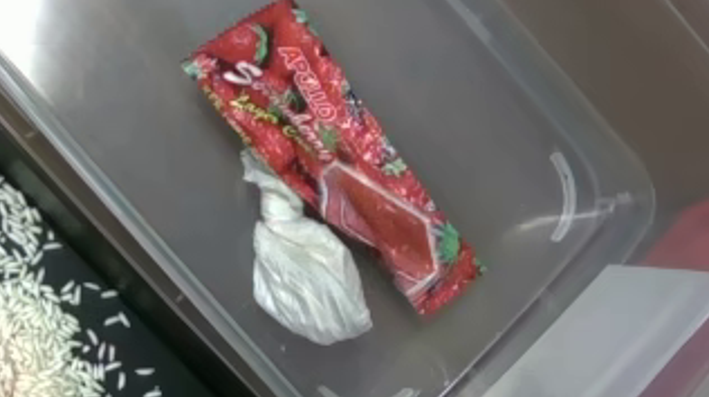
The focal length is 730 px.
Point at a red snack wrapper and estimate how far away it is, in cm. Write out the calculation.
Position in the image: (268, 75)
Endpoints: (232, 27), (451, 297)
Apparent size = √((451 - 232)² + (297 - 27)²) = 348 px
Physical size ≈ 13.5 cm
Depth = focal length × physical size / apparent size = 730 × 13.5 / 348 = 28.3 cm
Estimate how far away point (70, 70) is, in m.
0.286
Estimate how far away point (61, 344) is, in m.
0.273
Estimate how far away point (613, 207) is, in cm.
31.8
